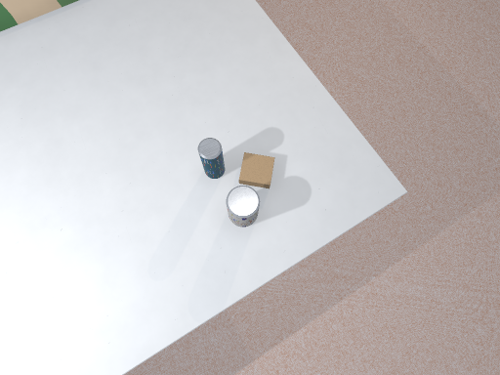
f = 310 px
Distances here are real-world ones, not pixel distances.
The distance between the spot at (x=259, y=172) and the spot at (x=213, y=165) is 12.6 centimeters.
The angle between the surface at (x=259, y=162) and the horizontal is 0 deg.
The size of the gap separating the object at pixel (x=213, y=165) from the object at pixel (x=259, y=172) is 4.2 centimeters.
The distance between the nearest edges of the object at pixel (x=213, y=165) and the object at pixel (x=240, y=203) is 7.3 centimeters.
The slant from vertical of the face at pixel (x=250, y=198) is 90 deg.
